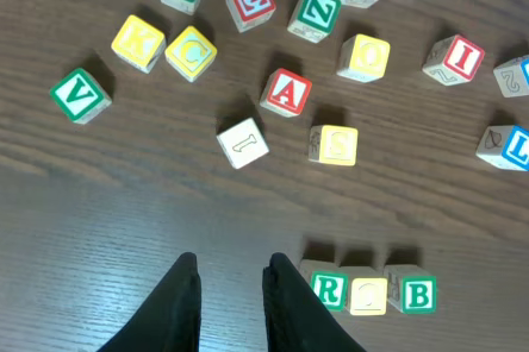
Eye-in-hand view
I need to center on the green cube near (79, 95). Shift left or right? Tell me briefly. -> Left, as far as I can tell.
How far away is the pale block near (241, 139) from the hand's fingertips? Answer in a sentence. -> It measures 8.1 inches.
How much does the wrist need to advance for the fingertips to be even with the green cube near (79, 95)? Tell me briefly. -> About 7.8 inches.
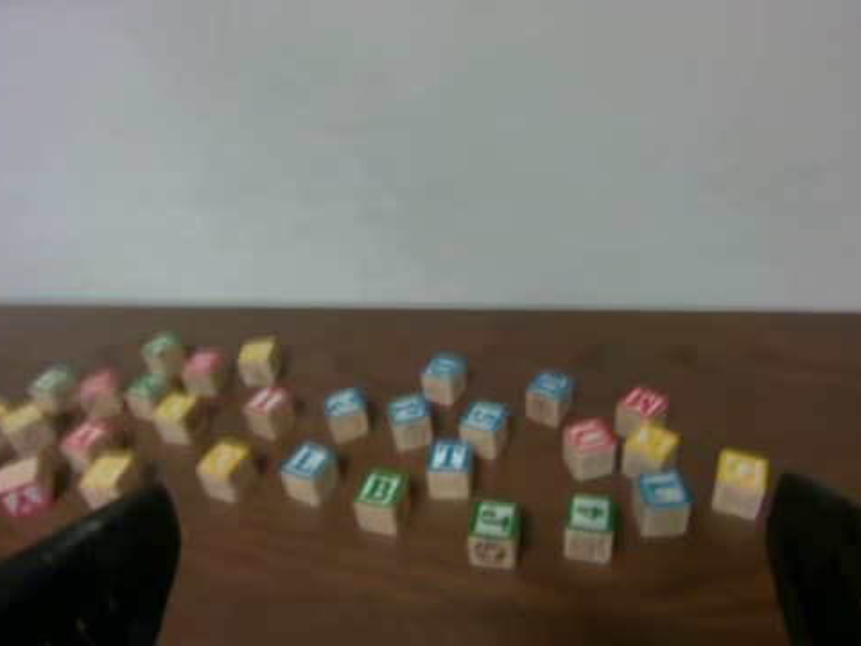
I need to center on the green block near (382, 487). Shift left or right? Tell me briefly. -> Left, as far as I can tell.
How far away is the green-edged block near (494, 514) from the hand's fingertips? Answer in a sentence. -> It measures 12.1 inches.
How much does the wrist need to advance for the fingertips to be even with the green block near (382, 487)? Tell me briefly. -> About 10.1 inches.
